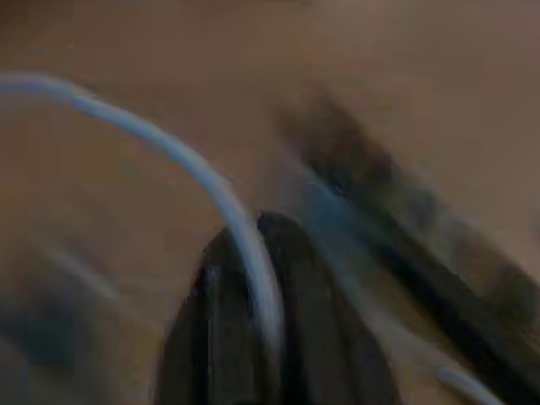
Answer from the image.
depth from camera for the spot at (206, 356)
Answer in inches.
around 2.8 inches
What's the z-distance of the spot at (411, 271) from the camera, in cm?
around 23.0 centimetres
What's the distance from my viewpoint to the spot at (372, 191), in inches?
around 10.6 inches
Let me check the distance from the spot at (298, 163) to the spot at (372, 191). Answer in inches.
around 1.8 inches
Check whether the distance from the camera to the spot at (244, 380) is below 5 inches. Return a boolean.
true
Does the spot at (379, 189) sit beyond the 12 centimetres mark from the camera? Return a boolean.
true
